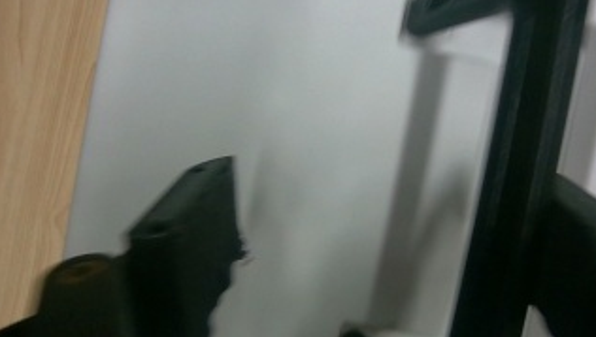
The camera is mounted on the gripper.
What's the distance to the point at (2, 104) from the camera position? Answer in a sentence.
It's roughly 0.275 metres from the lens.
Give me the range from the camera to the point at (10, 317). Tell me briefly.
0.276 metres or so.
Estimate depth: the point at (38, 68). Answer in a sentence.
I'd estimate 0.273 metres.
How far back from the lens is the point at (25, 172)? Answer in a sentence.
I'd say 0.274 metres.
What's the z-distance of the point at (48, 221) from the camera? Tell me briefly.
Around 0.274 metres.
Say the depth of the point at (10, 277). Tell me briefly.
Approximately 0.276 metres.
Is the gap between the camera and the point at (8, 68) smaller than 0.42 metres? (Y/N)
Y
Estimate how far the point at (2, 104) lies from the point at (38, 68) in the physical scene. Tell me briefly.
Around 0.032 metres, point to point.
